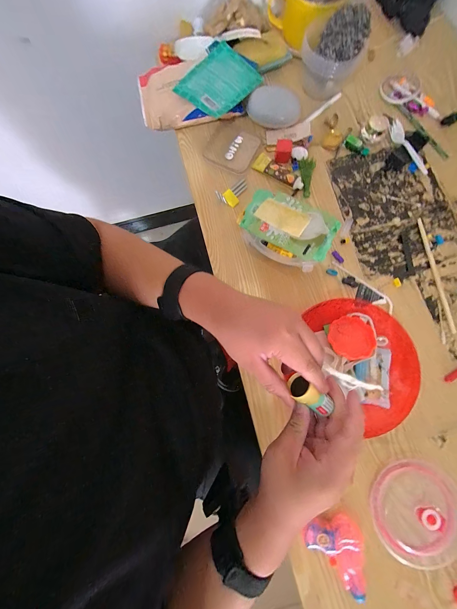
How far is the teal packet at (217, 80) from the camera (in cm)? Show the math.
Opposite edges: (194, 107), (245, 58)
True size ≈ 15.8 cm
Apparent size = √((245 - 194)² + (107 - 58)²) = 71 px
Focal length ≈ 230 px
Depth = focal length × true size / apparent size = 230 × 15.8 / 71 = 51.2 cm
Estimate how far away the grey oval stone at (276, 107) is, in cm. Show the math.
Opposite edges: (246, 107), (300, 107)
True size ≈ 12.2 cm
Apparent size = 300 - 246 = 54 px
Depth = focal length × true size / apparent size = 230 × 12.2 / 54 = 52.0 cm
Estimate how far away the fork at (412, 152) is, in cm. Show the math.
Opposite edges: (391, 118), (425, 175)
True size ≈ 14.0 cm
Apparent size = √((425 - 391)² + (175 - 118)²) = 66 px
Depth = focal length × true size / apparent size = 230 × 14.0 / 66 = 48.8 cm
